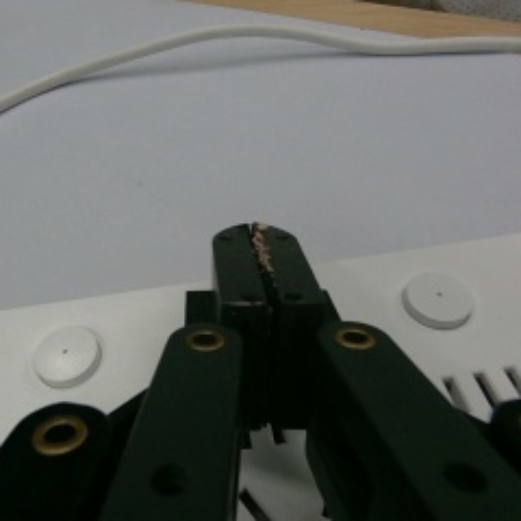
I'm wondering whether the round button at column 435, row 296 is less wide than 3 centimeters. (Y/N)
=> Y
